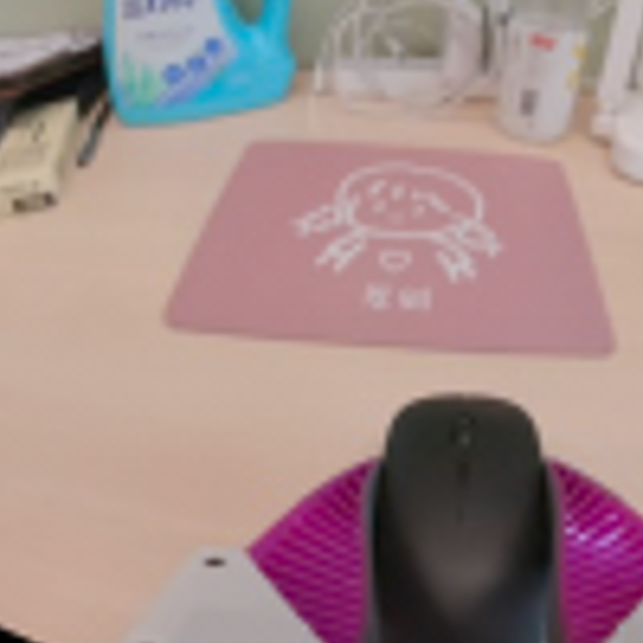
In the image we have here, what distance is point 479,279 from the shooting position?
330 millimetres

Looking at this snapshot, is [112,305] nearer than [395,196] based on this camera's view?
Yes

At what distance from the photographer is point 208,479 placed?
253 mm

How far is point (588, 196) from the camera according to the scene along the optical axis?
38.8cm

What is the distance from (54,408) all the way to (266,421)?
0.123m

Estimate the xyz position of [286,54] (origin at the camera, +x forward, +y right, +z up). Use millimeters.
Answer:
(485, -43, 245)

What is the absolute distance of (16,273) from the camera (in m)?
0.361

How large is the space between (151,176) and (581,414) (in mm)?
358

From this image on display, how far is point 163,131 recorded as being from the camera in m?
0.485

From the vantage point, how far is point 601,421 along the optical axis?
0.840 ft

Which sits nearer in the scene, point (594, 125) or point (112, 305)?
point (112, 305)

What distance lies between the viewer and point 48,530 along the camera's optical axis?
0.766 feet

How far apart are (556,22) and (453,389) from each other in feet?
0.966

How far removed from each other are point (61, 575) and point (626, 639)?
0.772 ft

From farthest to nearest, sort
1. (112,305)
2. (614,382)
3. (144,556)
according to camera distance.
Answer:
(112,305)
(614,382)
(144,556)

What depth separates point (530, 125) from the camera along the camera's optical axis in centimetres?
42.3

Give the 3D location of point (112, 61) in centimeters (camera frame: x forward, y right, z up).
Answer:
(44.7, -20.3, 22.3)

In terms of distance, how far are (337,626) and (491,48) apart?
1.633 ft

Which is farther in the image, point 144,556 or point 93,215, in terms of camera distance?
point 93,215

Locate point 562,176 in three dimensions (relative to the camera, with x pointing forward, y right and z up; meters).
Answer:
(0.405, 0.188, 0.114)

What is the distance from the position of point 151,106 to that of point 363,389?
346mm

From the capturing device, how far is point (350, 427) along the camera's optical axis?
0.881 ft

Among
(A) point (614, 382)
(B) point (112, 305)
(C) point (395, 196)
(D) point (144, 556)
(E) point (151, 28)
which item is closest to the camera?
(D) point (144, 556)
